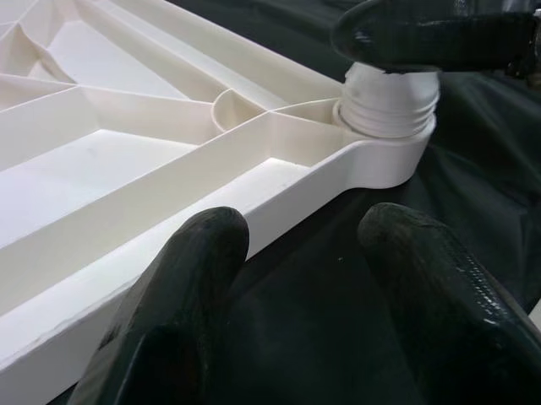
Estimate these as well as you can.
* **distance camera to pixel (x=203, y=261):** 7.0 centimeters
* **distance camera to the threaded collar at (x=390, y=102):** 15.2 centimeters
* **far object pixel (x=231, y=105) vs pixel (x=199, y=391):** Pixel (x=231, y=105)
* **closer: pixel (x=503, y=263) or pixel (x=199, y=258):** Pixel (x=199, y=258)
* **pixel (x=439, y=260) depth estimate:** 6.6 centimeters
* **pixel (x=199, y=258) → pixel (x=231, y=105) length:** 15.4 centimeters
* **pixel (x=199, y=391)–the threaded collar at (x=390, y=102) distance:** 13.6 centimeters
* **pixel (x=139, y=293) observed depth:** 6.1 centimeters
